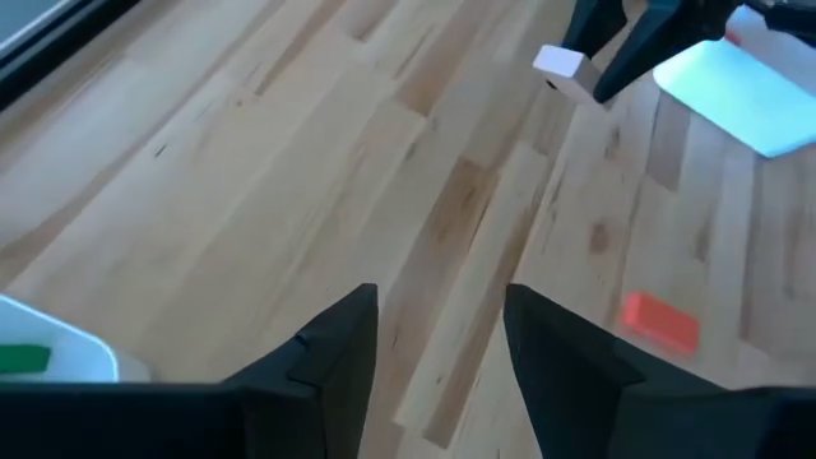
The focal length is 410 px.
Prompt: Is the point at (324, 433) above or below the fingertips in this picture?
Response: The point at (324, 433) appears below the fingertips in the picture.

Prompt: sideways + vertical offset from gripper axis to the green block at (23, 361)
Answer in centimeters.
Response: You'd move 24.0 cm to the left and 10.0 cm down.

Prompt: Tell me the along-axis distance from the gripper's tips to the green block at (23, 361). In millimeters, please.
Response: Looks like 105 mm.

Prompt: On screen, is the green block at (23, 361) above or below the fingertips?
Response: The green block at (23, 361) appears below the fingertips in the shot.

